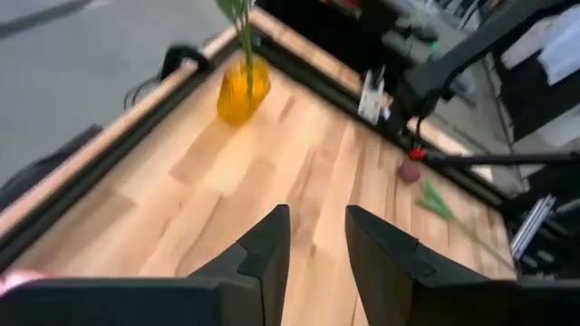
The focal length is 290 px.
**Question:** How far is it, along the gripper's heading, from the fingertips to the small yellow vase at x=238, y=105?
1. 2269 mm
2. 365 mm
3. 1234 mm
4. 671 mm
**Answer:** 2

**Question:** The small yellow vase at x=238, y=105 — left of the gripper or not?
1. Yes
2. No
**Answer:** 1

